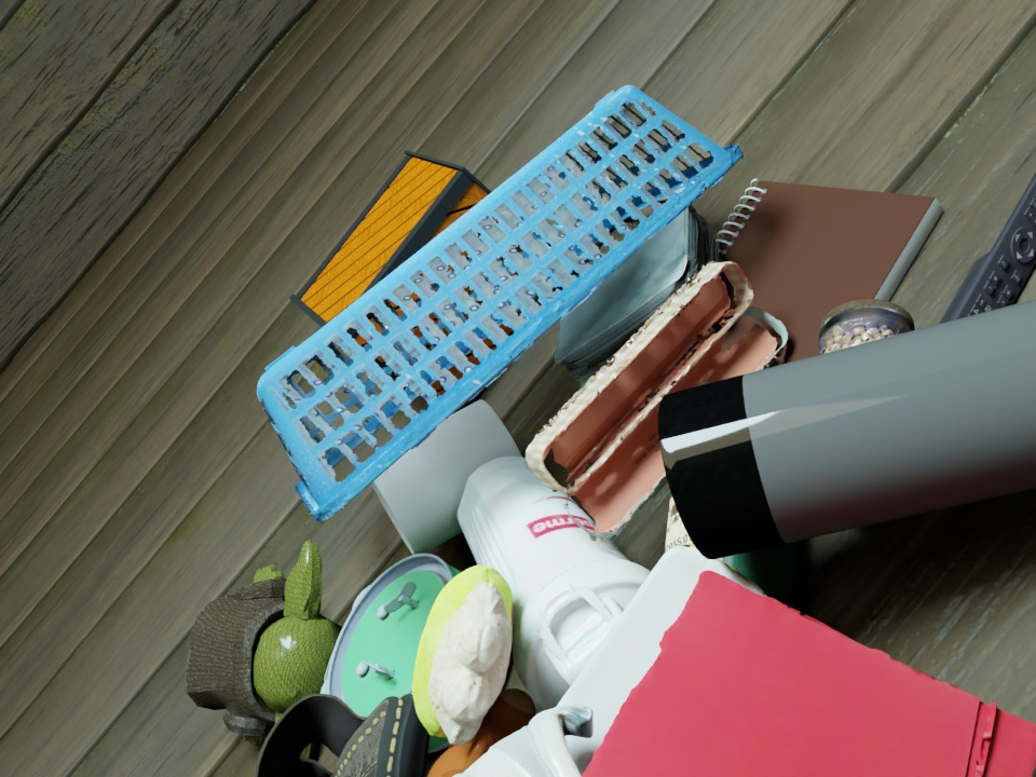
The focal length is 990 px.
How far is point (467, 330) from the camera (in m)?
0.663
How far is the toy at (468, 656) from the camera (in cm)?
51.2
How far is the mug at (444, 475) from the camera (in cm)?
73.9
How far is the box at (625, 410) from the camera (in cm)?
59.2
